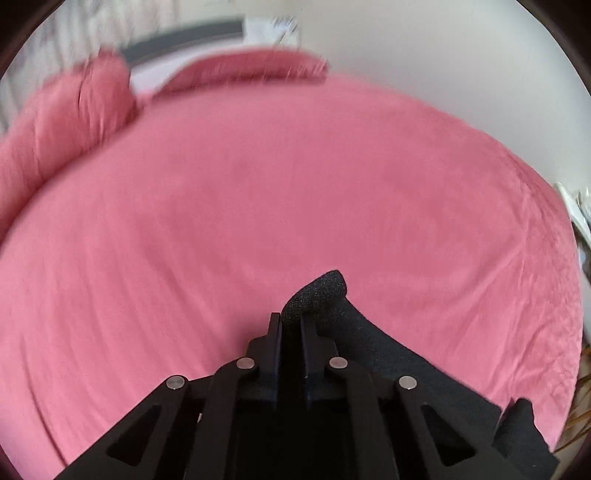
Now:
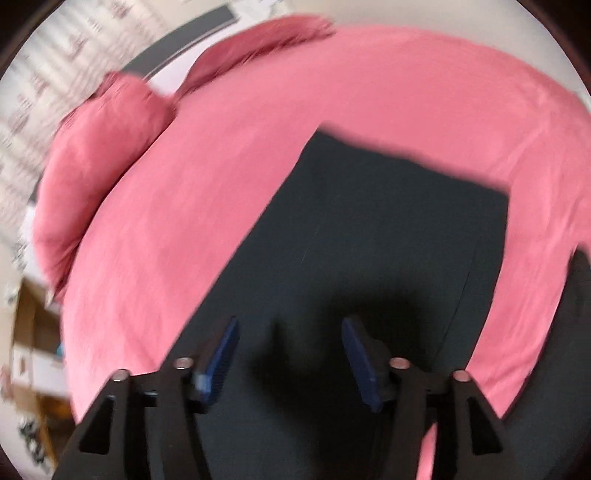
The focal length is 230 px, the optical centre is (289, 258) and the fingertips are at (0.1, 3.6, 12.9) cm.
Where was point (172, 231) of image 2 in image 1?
[76, 278]
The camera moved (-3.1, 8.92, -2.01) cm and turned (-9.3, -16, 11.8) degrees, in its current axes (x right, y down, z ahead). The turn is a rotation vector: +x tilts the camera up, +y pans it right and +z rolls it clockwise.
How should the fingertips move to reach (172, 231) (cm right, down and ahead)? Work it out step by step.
Match in image 1: (76, 278)
Lens distortion: too large to triangulate
Depth by eye ~ 30.0 cm
Right of the camera ~ -17.0 cm
Down from the camera ~ -4.0 cm
From the fingertips = (right, down, depth) - fingertips = (-17.0, -4.0, 30.0) - (0.1, 3.6, 12.9) = (-17.1, -7.6, 17.1) cm
Would the fingertips close on that exact spot? no
